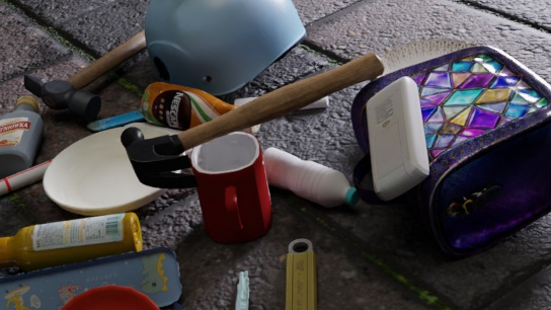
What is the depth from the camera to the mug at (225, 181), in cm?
104.2
